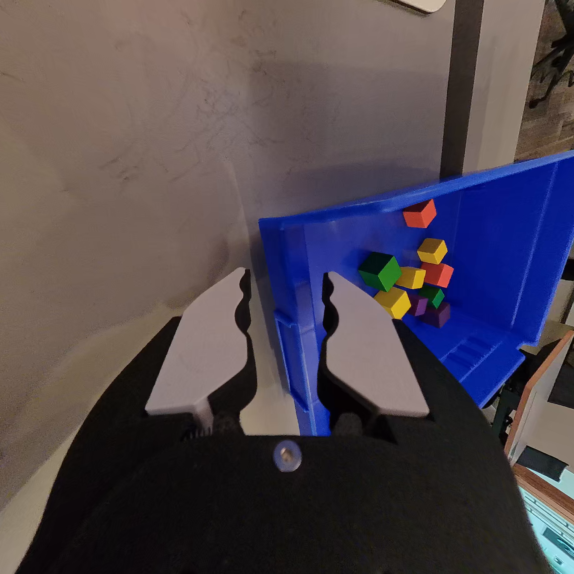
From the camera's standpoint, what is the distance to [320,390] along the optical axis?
0.078 m

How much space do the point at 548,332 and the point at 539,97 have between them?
196.30 inches

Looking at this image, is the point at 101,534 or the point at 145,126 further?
the point at 145,126

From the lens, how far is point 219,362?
0.245 ft

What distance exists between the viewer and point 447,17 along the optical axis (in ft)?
0.677

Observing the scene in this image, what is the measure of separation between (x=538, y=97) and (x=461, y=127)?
2.960m

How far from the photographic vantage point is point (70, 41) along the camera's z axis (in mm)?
101

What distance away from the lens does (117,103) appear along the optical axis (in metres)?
0.115

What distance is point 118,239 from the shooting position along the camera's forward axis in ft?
0.423

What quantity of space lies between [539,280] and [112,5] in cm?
40.3

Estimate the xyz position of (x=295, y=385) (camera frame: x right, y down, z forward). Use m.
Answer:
(0.007, 0.075, 0.184)

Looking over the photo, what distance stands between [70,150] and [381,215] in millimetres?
223

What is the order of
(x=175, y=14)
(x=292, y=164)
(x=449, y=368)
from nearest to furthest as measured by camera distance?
1. (x=175, y=14)
2. (x=292, y=164)
3. (x=449, y=368)

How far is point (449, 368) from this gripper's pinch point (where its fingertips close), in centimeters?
23.8

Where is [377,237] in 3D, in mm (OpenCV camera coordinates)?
(88, -48, 235)

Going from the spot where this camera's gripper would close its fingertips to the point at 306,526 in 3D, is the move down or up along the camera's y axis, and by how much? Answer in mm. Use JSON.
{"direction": "down", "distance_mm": 49}

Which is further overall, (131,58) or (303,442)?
(131,58)

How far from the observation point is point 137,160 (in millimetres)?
124

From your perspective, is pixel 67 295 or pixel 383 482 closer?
pixel 383 482

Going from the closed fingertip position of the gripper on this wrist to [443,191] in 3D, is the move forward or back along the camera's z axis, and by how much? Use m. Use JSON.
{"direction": "back", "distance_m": 0.046}

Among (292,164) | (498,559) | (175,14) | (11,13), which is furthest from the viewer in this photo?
(292,164)

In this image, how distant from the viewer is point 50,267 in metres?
0.118

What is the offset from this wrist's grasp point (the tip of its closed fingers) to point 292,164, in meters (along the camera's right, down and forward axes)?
(0.003, -0.079, 0.025)

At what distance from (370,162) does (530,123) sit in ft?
10.076

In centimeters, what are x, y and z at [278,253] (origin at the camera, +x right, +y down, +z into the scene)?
(-0.5, -1.9, 13.4)

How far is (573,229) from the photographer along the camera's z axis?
232 mm

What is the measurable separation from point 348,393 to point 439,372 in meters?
0.030
